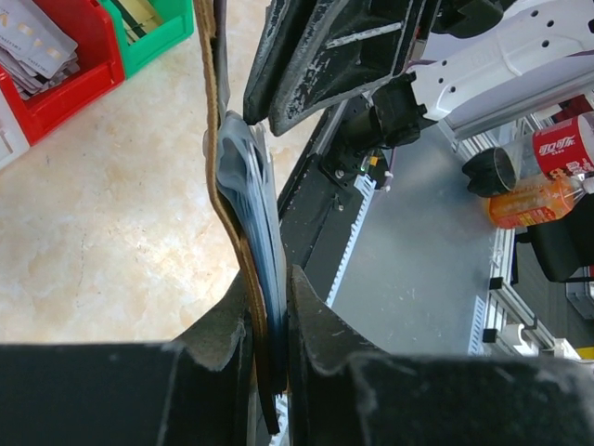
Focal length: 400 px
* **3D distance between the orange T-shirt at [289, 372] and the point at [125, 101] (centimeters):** no orange T-shirt visible
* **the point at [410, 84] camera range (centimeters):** 54.2
